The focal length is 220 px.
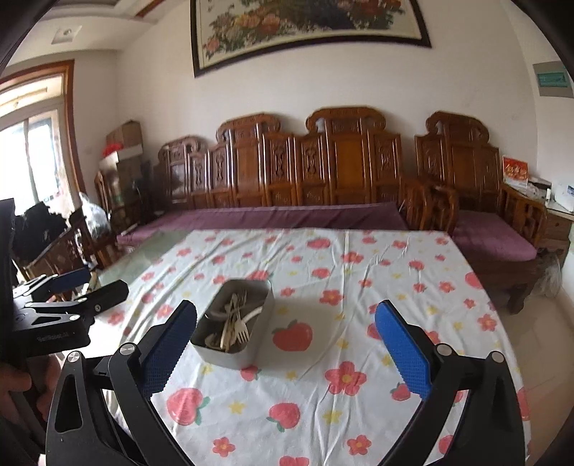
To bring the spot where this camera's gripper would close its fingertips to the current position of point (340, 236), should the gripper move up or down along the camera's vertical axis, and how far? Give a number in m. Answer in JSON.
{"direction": "up", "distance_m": 0.056}

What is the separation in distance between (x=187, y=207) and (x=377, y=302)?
5.742 feet

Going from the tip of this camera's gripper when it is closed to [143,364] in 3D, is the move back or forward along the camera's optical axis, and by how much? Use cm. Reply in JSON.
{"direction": "back", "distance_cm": 6.6}

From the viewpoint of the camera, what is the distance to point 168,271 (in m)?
0.694

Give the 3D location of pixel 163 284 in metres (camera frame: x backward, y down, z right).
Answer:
(-0.623, 0.136, -0.390)

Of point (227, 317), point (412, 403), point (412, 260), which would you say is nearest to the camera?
point (412, 403)

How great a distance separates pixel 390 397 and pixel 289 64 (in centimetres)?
175.8

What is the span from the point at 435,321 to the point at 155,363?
1.621 ft

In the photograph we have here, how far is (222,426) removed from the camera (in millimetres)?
247

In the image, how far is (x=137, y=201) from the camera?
1.637m

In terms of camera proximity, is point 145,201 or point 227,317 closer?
point 227,317

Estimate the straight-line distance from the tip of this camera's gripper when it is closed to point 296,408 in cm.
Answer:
26.7

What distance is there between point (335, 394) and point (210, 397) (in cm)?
21.2

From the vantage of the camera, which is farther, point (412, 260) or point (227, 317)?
point (412, 260)

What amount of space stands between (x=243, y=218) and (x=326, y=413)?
4.059 ft

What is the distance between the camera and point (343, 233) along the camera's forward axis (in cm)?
78.2

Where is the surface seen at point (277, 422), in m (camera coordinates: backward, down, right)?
(-0.253, 0.275, -0.013)

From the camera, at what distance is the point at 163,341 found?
0.262 ft

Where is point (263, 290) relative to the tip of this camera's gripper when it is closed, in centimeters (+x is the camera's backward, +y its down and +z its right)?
(-38.7, 7.9, -5.5)

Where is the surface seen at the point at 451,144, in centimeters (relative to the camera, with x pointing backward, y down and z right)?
(-103.3, -63.4, 108.2)

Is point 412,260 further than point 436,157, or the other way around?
point 436,157

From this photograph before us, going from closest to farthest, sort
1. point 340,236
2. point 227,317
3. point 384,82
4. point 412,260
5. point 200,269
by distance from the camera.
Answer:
point 227,317 < point 412,260 < point 200,269 < point 340,236 < point 384,82

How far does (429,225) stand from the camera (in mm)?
770

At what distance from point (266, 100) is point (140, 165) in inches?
54.90

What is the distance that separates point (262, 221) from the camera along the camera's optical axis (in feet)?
4.205

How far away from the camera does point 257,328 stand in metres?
0.391

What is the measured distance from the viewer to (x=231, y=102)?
55.65 inches
